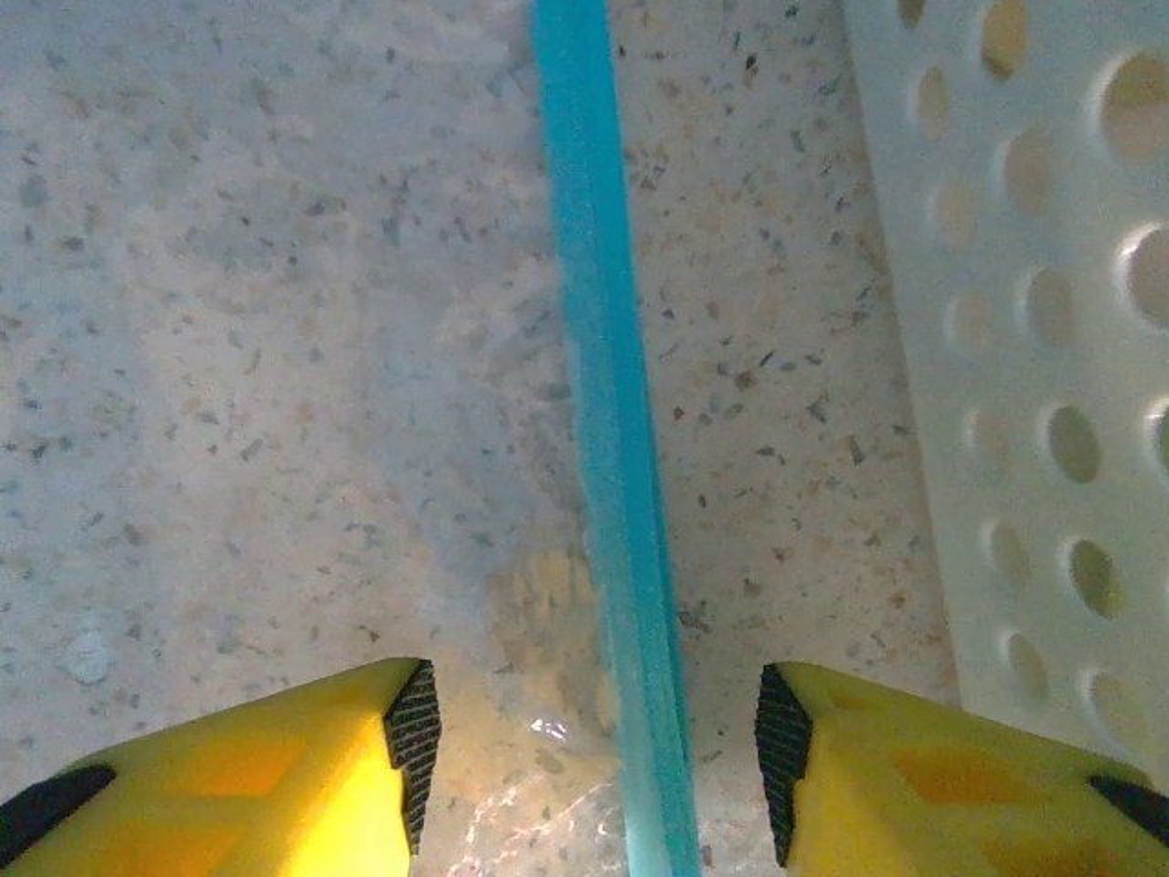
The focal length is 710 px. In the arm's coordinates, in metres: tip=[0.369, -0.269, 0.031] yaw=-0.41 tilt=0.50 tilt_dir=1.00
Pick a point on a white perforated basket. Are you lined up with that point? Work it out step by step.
White perforated basket: pixel (1016, 123)
Going straight down, the gripper lands at: (585, 660)
Gap right in the picture ≈ 0.042 m
Gap up in the picture ≈ 0.066 m
Picture right, in the arm's axes = (cos(yaw), sin(yaw)) = (cos(-0.41), sin(-0.41)) = (0.917, -0.399)
Picture up, in the arm's axes = (-sin(yaw), cos(yaw)) = (0.399, 0.917)
Move = gap right × picture right + gap up × picture up = 0.042 × (0.917, -0.399) + 0.066 × (0.399, 0.917) = (0.065, 0.044) m
Target = tip + move = (0.369, -0.269) + (0.065, 0.044) = (0.434, -0.225) m
Distance to move = √(0.065² + 0.044²) = 0.078 m
Lined up (within 0.02 m)? 0.078 ≥ 0.02, so no
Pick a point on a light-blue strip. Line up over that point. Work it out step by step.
Light-blue strip: pixel (581, 128)
Going straight down, the gripper lands at: (585, 660)
Gap right in the picture ≈ -0.001 m
Gap up in the picture ≈ 0.082 m
Picture right, in the arm's axes = (cos(yaw), sin(yaw)) = (cos(-0.41), sin(-0.41)) = (0.917, -0.399)
Picture up, in the arm's axes = (-sin(yaw), cos(yaw)) = (0.399, 0.917)
Move = gap right × picture right + gap up × picture up = -0.001 × (0.917, -0.399) + 0.082 × (0.399, 0.917) = (0.032, 0.076) m
Target = tip + move = (0.369, -0.269) + (0.032, 0.076) = (0.401, -0.193) m
Distance to move = √(0.032² + 0.076²) = 0.082 m
Lined up before the move (within 0.02 m)? 0.082 ≥ 0.02, so no
